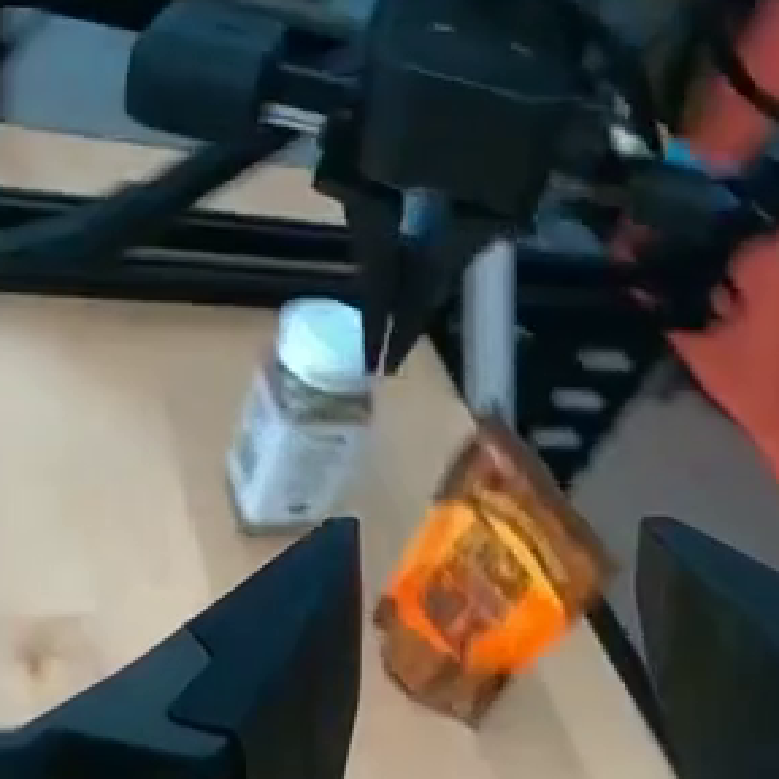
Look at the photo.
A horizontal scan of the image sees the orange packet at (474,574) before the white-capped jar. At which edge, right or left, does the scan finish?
left
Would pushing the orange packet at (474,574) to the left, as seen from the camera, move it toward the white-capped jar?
yes
